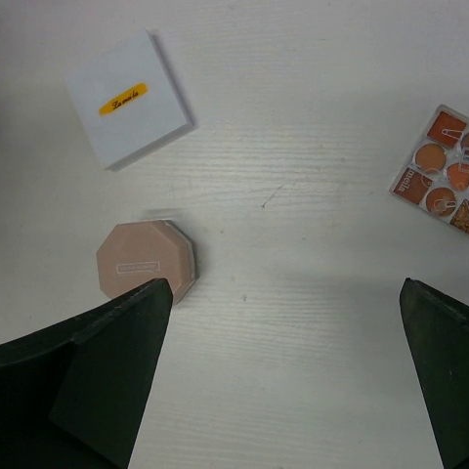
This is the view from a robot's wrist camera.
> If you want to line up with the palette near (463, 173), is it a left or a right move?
right
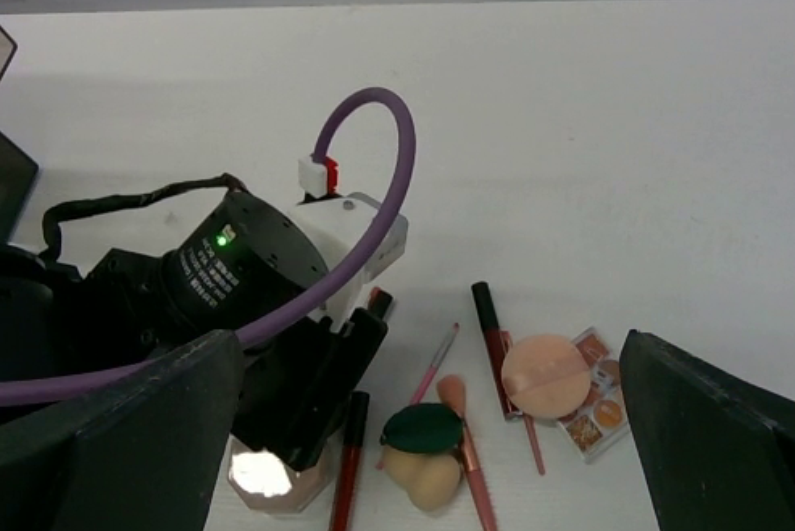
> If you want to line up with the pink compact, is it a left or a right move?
right
